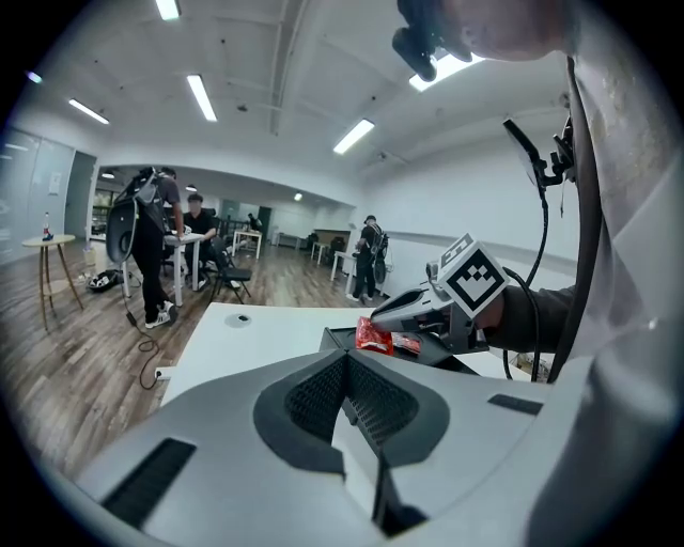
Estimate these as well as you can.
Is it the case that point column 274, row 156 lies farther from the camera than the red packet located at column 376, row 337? yes
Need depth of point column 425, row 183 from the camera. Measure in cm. 261.9 centimetres, roughly.
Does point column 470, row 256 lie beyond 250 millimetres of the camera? no
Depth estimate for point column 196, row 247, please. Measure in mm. 1549 millimetres from the camera.
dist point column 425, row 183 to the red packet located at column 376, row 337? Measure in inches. Best guess: 130.1 inches.
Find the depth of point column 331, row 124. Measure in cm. I'd estimate 259.2 centimetres.
